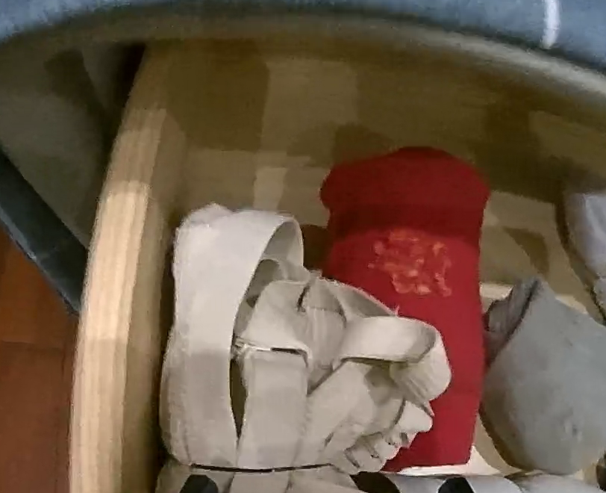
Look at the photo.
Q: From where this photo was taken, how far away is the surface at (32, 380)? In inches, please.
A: 18.1
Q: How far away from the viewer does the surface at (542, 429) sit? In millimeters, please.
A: 156
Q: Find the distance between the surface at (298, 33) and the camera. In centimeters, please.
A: 8.4
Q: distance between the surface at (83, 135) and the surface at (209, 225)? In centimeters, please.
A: 5.5
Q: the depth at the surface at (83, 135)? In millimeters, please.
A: 139
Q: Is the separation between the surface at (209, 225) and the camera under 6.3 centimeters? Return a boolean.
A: False
